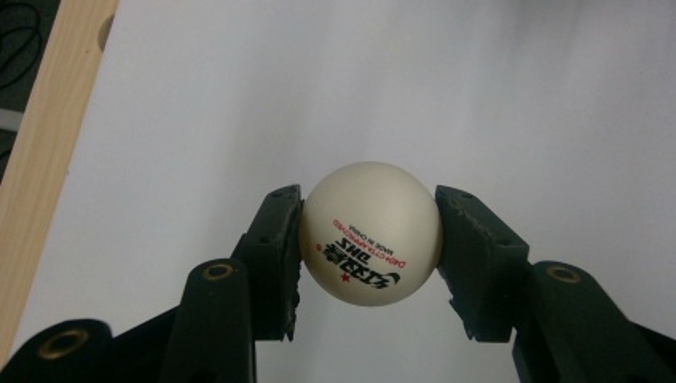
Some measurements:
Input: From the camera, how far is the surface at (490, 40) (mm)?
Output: Close to 269 mm.
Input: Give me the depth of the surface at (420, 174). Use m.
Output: It's about 0.265 m away.
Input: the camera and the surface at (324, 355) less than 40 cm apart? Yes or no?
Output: Yes
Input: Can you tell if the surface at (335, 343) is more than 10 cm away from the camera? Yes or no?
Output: Yes
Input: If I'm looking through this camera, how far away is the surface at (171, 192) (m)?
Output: Depth: 0.300 m.
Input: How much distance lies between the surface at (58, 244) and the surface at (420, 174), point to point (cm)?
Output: It comes to 32.8 cm.
